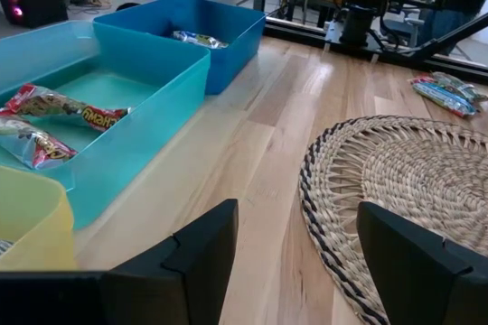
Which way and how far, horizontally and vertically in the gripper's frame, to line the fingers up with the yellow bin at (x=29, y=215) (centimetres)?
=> left by 16.0 cm, down by 3.3 cm
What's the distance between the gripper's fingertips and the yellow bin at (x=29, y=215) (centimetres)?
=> 17.3 cm
